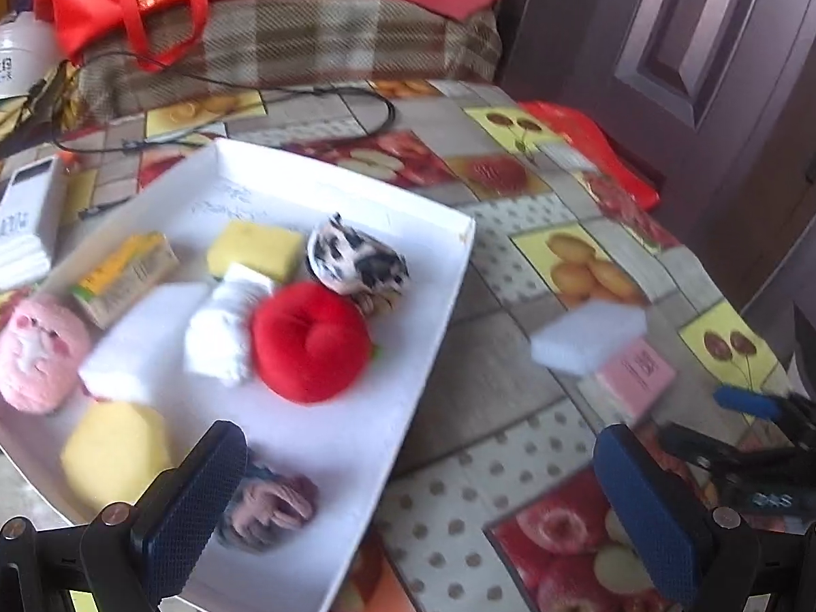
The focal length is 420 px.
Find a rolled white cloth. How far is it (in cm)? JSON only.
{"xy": [221, 332], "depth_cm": 20.0}
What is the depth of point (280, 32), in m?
0.518
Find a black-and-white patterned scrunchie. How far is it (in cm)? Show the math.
Location: (357, 264)
Edges: (336, 293), (372, 236)
Span in pixels = √((372 - 336)² + (293 - 236)²) = 67 px
True span ≈ 3.8 cm
Depth = focal length × true span / span in pixels = 420 × 3.8 / 67 = 23.8 cm
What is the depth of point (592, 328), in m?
0.284
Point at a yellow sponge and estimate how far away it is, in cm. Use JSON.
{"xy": [116, 455], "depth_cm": 16.1}
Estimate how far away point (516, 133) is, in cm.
52.8
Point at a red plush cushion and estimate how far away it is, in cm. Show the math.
Location: (310, 343)
Edges: (268, 298), (349, 387)
Span in pixels = √((349 - 268)² + (387 - 298)²) = 120 px
True span ≈ 6.5 cm
Depth = focal length × true span / span in pixels = 420 × 6.5 / 120 = 22.8 cm
